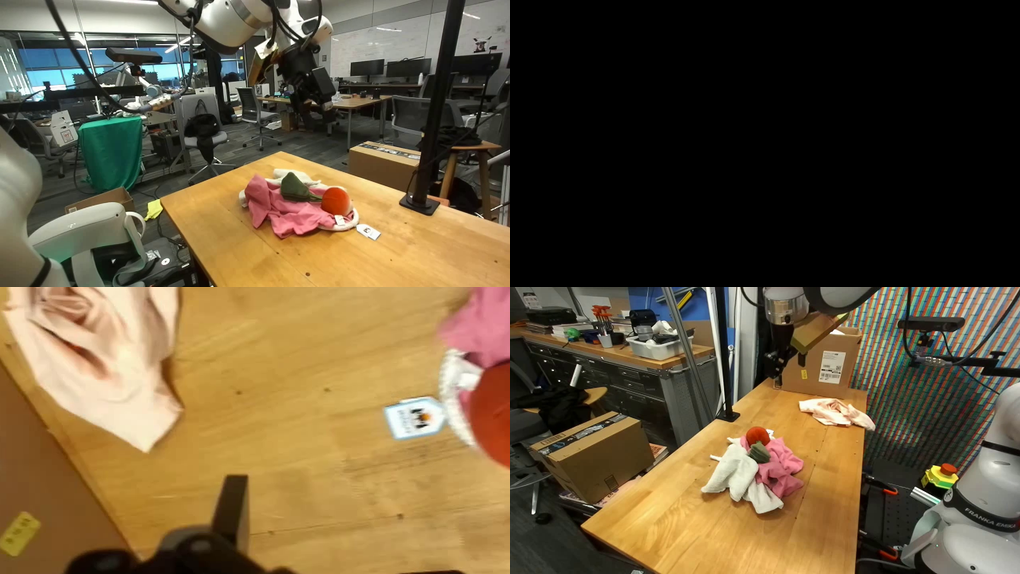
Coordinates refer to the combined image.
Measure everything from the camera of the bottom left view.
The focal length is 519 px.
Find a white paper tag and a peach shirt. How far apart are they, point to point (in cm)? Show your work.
White paper tag: at (414, 417), depth ≈ 44.9 cm
Peach shirt: at (98, 314), depth ≈ 47.0 cm
Difference across the image ≈ 29.6 cm
Depth difference = 47.0 − 44.9 = 2.1 cm
Total distance = √(difference across the image² + depth difference²) = √(29.6² + 2.1²) = 29.7 cm
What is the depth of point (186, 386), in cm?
53.5
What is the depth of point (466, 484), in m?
0.460
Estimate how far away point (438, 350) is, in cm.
41.4
